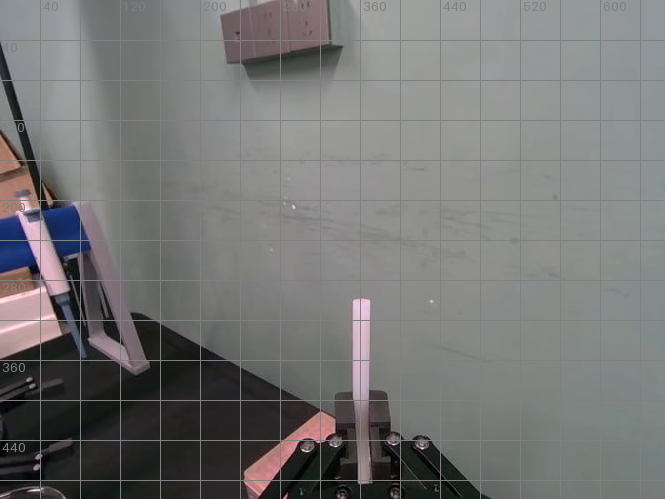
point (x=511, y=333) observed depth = 65 cm
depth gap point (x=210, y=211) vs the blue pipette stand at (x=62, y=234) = 48 cm
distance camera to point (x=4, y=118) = 178 cm
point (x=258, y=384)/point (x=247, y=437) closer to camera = point (x=247, y=437)
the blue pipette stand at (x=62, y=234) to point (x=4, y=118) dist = 170 cm
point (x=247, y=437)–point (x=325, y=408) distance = 52 cm
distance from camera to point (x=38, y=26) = 135 cm
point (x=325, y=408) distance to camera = 102 cm
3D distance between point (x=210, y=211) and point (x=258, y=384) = 58 cm
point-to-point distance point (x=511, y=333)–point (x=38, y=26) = 169 cm
